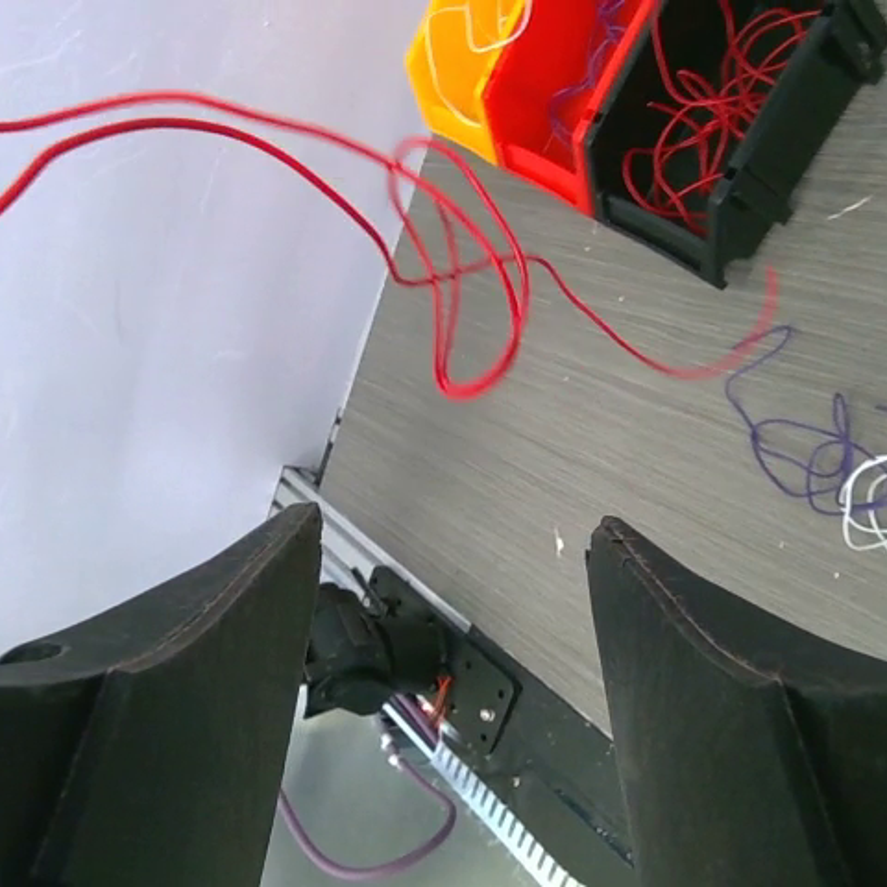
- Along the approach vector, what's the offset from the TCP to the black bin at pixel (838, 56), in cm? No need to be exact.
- 33 cm
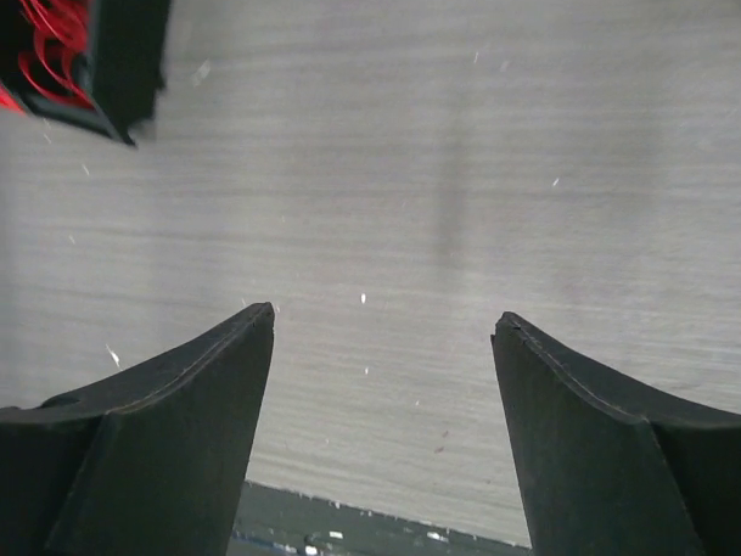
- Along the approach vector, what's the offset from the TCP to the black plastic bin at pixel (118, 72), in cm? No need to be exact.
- 26 cm
